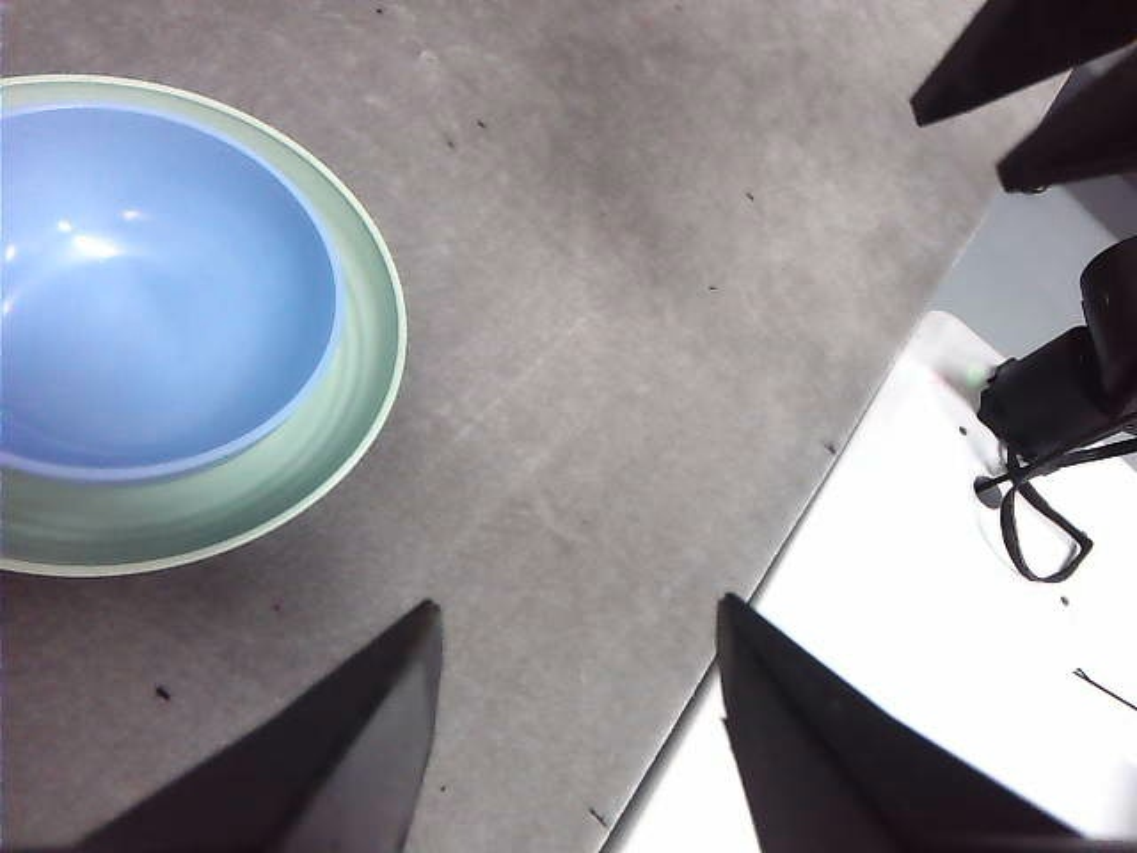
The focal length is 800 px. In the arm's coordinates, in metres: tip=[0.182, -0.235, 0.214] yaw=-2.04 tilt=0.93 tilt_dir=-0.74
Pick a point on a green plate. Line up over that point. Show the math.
Green plate: pixel (61, 528)
Where the gripper would land: (398, 776)
Error right in the picture ≈ -0.110 m
Error up in the picture ≈ 0.055 m
Picture right, in the arm's axes = (cos(yaw), sin(yaw)) = (cos(-2.04), sin(-2.04)) = (-0.452, -0.892)
Picture up, in the arm's axes = (-sin(yaw), cos(yaw)) = (0.892, -0.452)
Move = error right × picture right + error up × picture up = -0.110 × (-0.452, -0.892) + 0.055 × (0.892, -0.452) = (0.099, 0.073) m
New position = tip + move = (0.182, -0.235) + (0.099, 0.073) = (0.281, -0.162) m
Length of the move = √(0.099² + 0.073²) = 0.123 m
Lined up to begin with (within 0.02 m)? 0.123 ≥ 0.02, so no
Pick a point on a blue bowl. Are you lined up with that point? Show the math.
Blue bowl: pixel (171, 276)
Where the gripper would land: (398, 776)
Error right in the picture ≈ -0.104 m
Error up in the picture ≈ 0.156 m
Picture right, in the arm's axes = (cos(yaw), sin(yaw)) = (cos(-2.04), sin(-2.04)) = (-0.452, -0.892)
Picture up, in the arm's axes = (-sin(yaw), cos(yaw)) = (0.892, -0.452)
Move = error right × picture right + error up × picture up = -0.104 × (-0.452, -0.892) + 0.156 × (0.892, -0.452) = (0.186, 0.022) m
New position = tip + move = (0.182, -0.235) + (0.186, 0.022) = (0.368, -0.213) m
Length of the move = √(0.186² + 0.022²) = 0.187 m
Lined up (within 0.02 m)? 0.187 ≥ 0.02, so no
